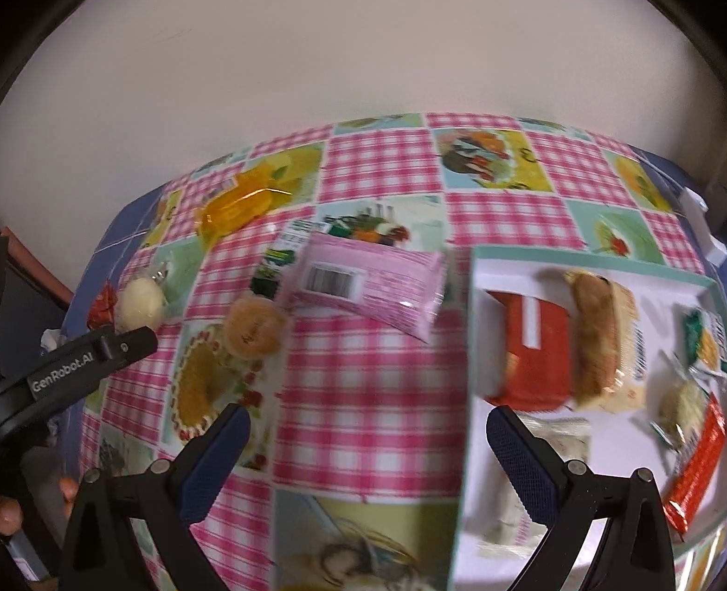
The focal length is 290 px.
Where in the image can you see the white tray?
[475,348]

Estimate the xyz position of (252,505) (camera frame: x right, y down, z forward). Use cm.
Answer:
(-7.6, 13.9, 14.4)

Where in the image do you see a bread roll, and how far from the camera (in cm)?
[602,334], 12.0 cm

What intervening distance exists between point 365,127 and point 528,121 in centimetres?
22.5

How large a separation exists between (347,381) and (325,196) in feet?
0.620

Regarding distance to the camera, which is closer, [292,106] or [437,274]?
[437,274]

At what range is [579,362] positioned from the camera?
12.9 cm

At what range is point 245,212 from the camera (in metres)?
0.272

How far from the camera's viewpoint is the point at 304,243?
0.714ft

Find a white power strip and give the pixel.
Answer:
(702, 227)

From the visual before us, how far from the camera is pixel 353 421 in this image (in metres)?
0.165

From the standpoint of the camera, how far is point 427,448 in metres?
0.148

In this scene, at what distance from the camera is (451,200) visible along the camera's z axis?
0.804 ft

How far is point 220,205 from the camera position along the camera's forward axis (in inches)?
10.09

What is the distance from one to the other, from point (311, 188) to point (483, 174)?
0.181m

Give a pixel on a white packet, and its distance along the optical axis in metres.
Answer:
[554, 436], 0.125 metres

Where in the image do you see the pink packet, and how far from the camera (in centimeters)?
(370,285), 17.3 centimeters

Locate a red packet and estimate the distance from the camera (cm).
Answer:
[533,353], 13.7 cm

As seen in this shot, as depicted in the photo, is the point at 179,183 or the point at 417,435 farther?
the point at 179,183

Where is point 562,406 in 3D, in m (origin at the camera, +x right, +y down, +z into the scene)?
(0.112, 0.059, 0.122)

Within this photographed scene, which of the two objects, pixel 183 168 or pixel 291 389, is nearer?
pixel 291 389

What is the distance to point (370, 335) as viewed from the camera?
0.193 m

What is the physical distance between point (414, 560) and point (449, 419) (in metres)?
0.093
